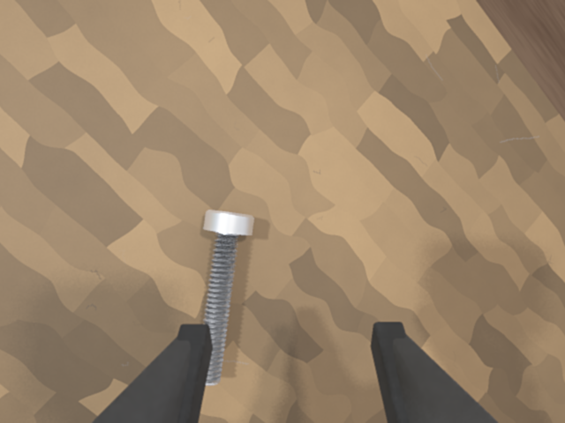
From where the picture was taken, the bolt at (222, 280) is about 18.5 cm away.
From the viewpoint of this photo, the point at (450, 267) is 24.0 cm away.
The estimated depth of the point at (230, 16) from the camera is 20.2 cm.
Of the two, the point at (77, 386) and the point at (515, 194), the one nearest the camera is the point at (77, 386).
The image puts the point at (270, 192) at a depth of 20.8 cm.
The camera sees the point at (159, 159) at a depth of 19.3 cm.
